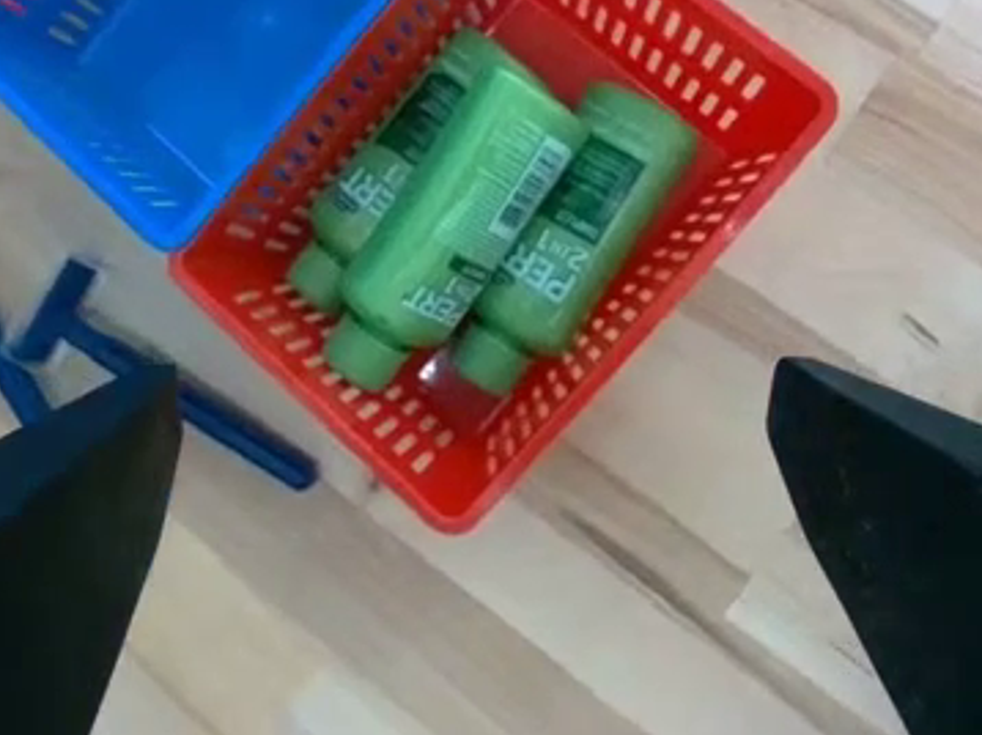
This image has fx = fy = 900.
left or right of the jaws: the bright green bottle near (352, 204)
left
How far past the fingertips, in the pointing direction, is the bright green bottle near (352, 204)?
6.5 in
